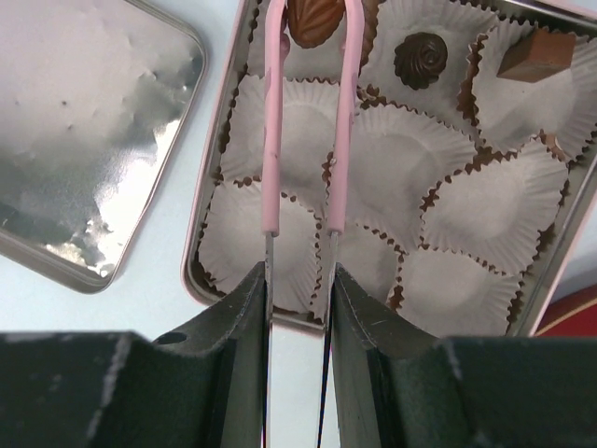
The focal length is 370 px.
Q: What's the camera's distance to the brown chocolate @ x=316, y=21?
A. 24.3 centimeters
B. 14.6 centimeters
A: B. 14.6 centimeters
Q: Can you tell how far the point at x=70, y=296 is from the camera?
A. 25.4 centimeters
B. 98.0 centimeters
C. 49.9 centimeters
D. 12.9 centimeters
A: A. 25.4 centimeters
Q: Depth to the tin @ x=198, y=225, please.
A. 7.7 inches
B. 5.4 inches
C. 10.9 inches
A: A. 7.7 inches
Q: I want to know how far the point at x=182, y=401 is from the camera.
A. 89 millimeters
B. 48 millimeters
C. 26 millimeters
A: B. 48 millimeters
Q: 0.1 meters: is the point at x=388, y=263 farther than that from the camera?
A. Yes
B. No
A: A. Yes
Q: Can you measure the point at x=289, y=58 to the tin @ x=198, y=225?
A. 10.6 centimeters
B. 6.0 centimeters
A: A. 10.6 centimeters
